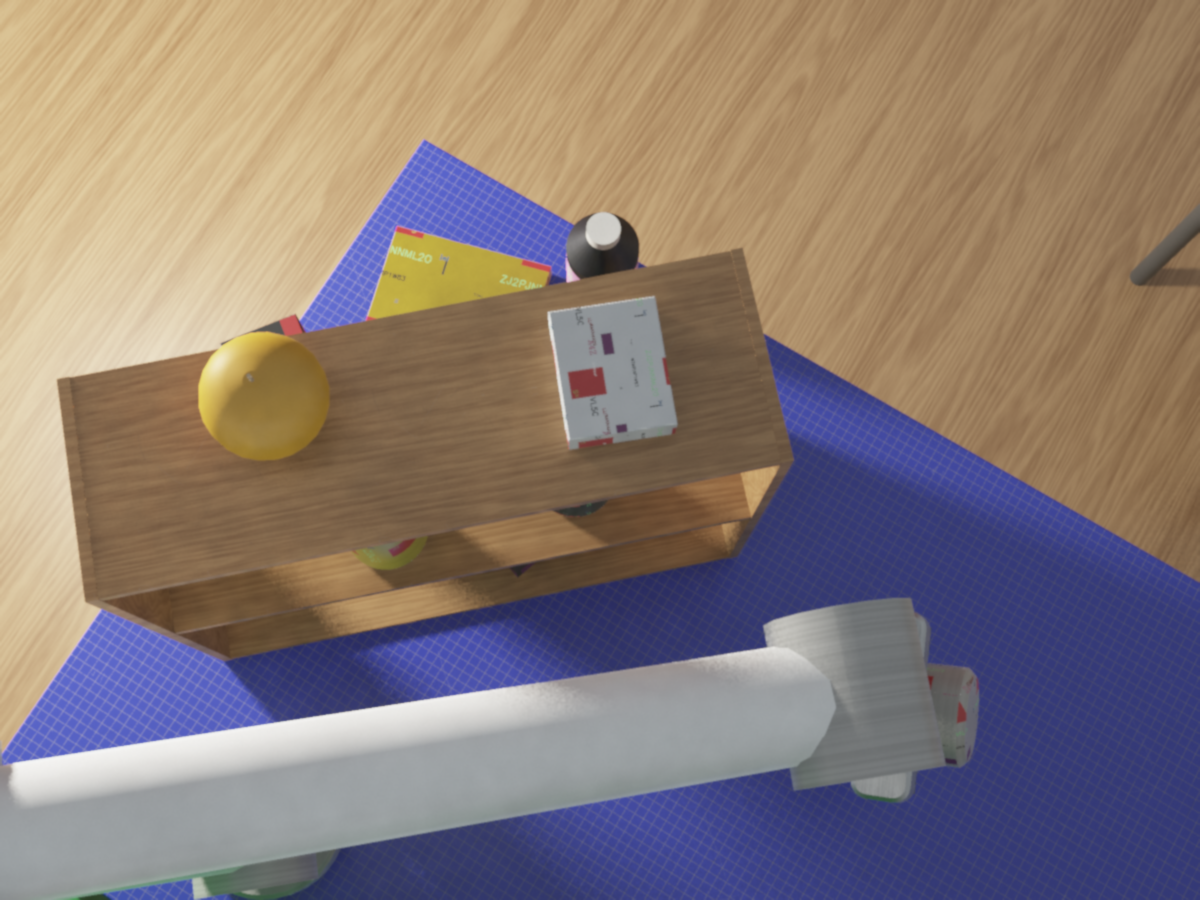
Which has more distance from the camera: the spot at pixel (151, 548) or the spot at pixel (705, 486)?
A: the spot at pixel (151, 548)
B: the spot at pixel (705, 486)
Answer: B
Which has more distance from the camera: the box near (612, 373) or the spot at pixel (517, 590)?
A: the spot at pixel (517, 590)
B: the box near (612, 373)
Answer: A
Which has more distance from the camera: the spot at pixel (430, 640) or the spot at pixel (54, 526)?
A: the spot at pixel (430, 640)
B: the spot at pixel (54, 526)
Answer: B
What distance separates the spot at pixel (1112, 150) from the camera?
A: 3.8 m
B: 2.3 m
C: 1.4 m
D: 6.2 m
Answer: B
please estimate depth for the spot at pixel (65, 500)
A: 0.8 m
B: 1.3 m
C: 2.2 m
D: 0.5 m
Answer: C
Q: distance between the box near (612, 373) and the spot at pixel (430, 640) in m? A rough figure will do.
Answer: 0.5 m.
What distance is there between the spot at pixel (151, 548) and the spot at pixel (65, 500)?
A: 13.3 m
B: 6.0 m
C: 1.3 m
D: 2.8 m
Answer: C
